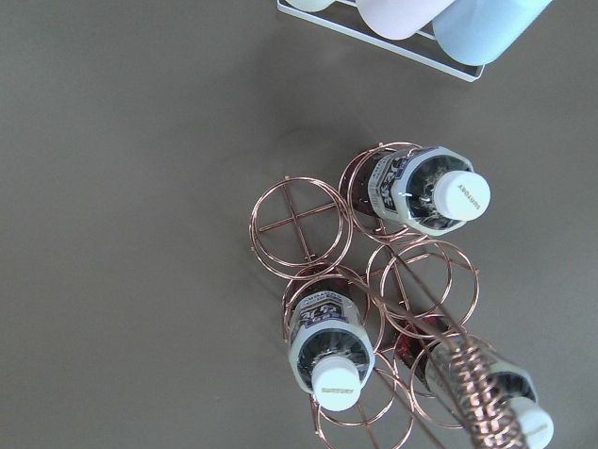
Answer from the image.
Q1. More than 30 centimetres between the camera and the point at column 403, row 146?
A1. Yes.

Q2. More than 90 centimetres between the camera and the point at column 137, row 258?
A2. No.

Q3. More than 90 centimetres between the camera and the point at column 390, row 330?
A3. No.

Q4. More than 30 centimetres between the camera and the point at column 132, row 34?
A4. Yes.

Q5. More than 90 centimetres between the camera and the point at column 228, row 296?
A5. No.

